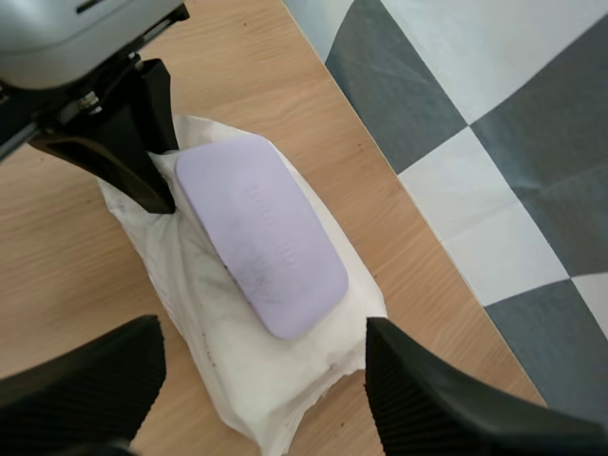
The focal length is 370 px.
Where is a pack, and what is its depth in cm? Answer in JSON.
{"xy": [286, 381], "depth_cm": 19.3}
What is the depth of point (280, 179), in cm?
22.6
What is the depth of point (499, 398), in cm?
6.8
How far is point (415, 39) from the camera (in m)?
0.32
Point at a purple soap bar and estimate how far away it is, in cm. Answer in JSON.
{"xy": [261, 238], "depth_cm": 20.2}
